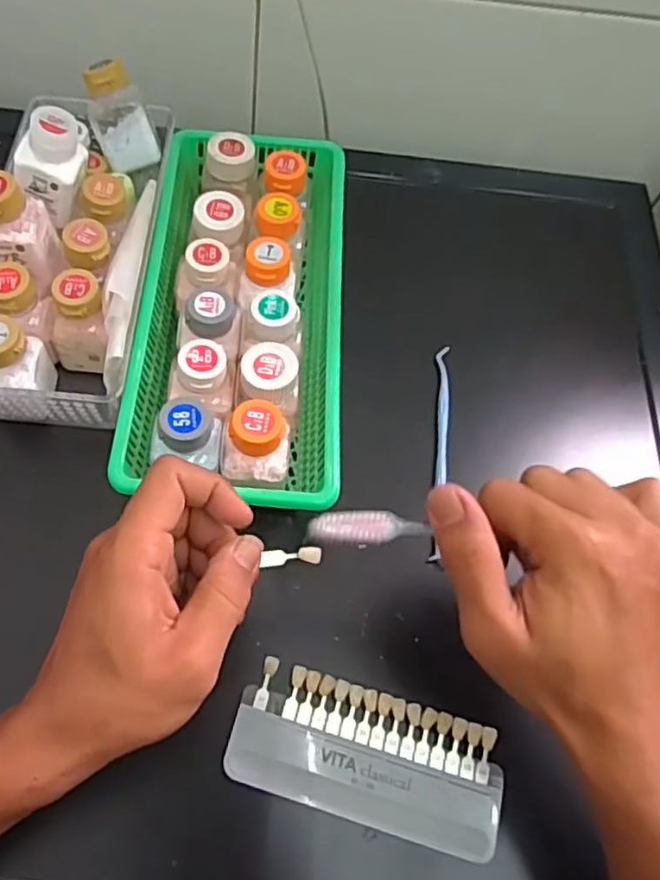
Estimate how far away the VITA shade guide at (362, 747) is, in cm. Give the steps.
Endpoints: (235, 715), (502, 804)
Real size ≈ 15.5 cm
Size in pixels = √((502 − 235)² + (804 − 715)²) = 281 px
Focal length ≈ 650 px
Depth = focal length × real size ÷ size in pixels = 650 × 15.5 ÷ 281 = 35.9 cm
